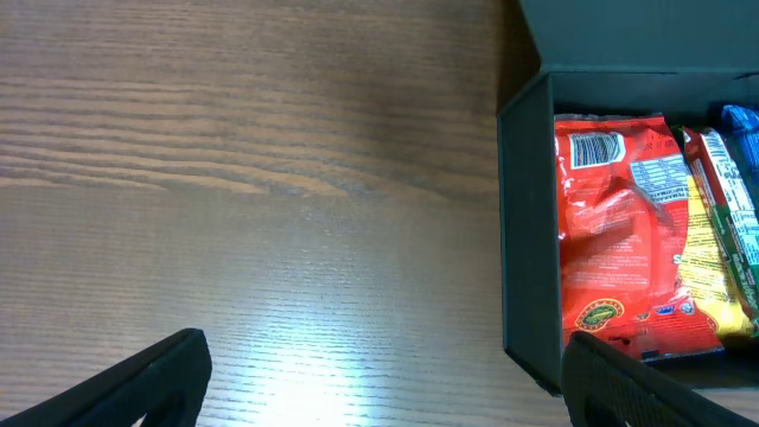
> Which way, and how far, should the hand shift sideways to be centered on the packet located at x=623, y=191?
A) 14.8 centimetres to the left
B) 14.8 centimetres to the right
B)
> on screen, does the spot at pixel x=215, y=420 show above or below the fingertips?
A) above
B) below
B)
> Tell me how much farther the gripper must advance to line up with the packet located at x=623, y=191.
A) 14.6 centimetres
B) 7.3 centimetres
A)
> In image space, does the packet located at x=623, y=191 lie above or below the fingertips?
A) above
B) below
A)
